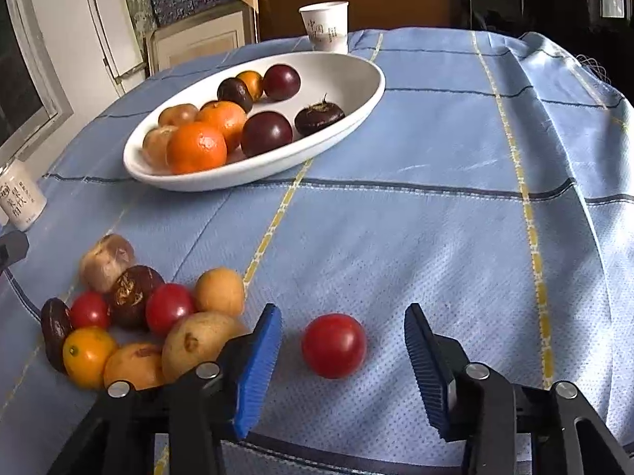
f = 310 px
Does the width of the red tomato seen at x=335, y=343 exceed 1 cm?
Yes.
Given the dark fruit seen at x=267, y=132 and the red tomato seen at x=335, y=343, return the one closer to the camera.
The red tomato.
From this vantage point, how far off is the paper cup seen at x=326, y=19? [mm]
Approx. 370 mm.
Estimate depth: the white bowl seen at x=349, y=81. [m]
Approx. 0.297 m.
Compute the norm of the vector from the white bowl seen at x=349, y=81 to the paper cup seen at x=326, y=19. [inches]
Approx. 6.5 in.
